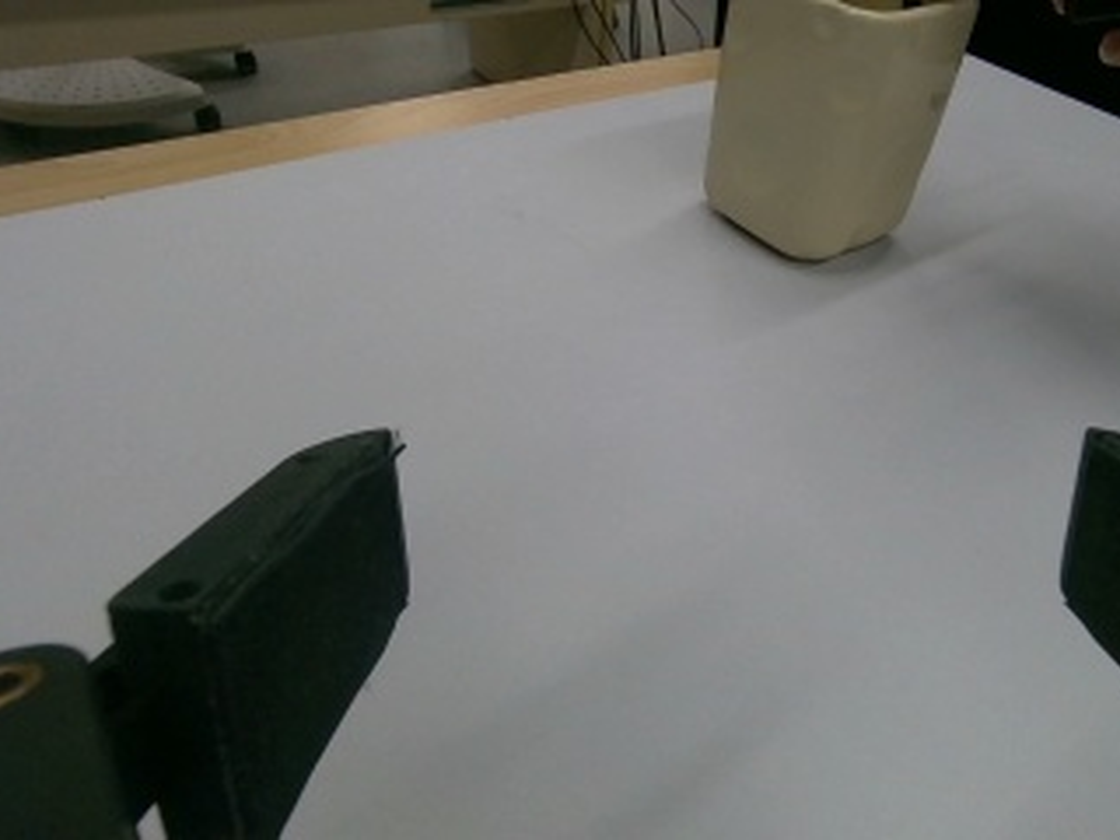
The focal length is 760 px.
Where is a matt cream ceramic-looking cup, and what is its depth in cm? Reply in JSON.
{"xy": [838, 78], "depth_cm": 28.5}
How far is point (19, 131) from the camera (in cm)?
154.3
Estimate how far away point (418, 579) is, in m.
0.208
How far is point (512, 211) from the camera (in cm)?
35.7
